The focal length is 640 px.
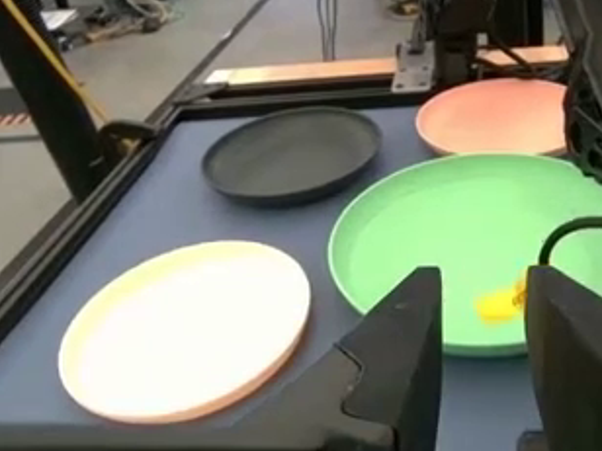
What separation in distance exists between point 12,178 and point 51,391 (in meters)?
2.552

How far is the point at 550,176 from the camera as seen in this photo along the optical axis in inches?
21.93

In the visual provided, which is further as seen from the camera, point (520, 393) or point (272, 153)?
point (272, 153)

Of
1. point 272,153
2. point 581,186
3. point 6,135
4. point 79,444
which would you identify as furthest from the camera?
point 6,135

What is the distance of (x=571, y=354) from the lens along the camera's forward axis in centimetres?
7.7

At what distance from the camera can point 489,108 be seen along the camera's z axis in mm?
722

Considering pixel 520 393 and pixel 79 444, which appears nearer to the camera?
pixel 79 444

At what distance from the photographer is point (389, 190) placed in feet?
1.948

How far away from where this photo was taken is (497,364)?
427 millimetres

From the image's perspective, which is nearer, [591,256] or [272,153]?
[591,256]

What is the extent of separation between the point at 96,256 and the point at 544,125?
1.566ft

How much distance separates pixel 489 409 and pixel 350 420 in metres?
0.373

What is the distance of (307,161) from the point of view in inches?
27.88

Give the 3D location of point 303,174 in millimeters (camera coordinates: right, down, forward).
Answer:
(6, -54, 685)

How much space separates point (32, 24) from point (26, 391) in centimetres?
109.7

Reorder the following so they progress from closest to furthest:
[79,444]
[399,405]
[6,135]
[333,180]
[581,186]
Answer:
[79,444]
[399,405]
[581,186]
[333,180]
[6,135]

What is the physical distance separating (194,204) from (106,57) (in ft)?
11.878

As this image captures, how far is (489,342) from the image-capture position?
1.304ft

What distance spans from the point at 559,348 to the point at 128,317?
50.3 cm

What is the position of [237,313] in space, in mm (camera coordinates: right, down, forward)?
(-48, 70, 528)

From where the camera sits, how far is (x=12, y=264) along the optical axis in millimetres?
2305

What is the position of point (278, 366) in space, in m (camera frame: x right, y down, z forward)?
(-0.014, 0.099, 0.466)

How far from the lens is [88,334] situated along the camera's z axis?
0.536 meters
